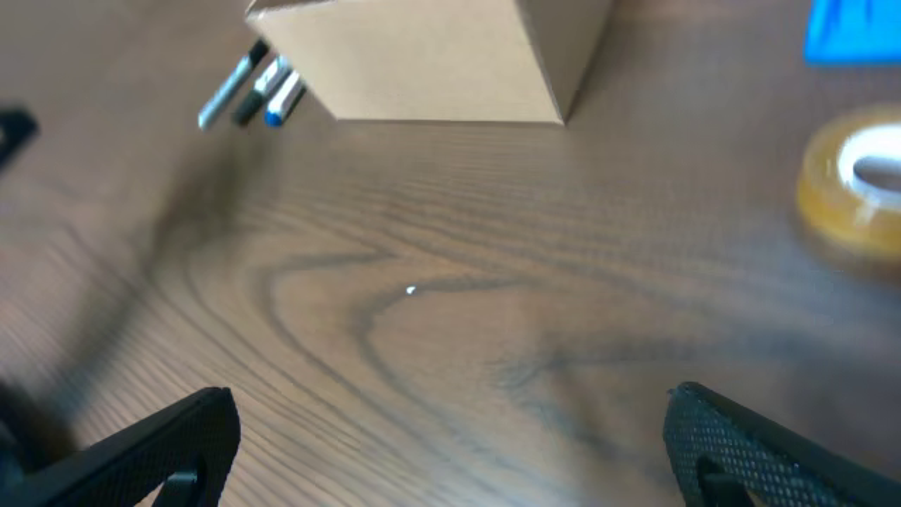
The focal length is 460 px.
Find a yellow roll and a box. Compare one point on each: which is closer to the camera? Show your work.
Yellow roll: at (849, 203), depth ~ 16.3 cm
Box: at (468, 61), depth ~ 24.5 cm
Compare the depths: 16.3 < 24.5
Closer to the camera: yellow roll
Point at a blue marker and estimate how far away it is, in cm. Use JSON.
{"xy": [289, 93], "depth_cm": 40.3}
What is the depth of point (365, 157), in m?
0.33
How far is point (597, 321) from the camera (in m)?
0.20
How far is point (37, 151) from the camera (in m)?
0.70
